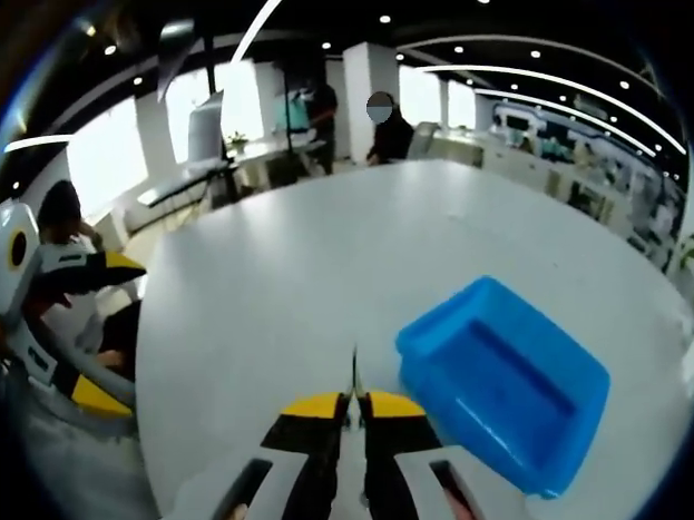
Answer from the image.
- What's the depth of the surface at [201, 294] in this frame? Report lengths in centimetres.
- About 29 centimetres
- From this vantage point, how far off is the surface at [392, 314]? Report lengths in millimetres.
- About 245 millimetres
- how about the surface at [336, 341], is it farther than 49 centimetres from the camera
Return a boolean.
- False
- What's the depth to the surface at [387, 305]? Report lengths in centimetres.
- About 26 centimetres
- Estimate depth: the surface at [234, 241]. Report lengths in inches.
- About 17 inches
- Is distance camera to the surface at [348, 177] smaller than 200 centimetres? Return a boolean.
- True
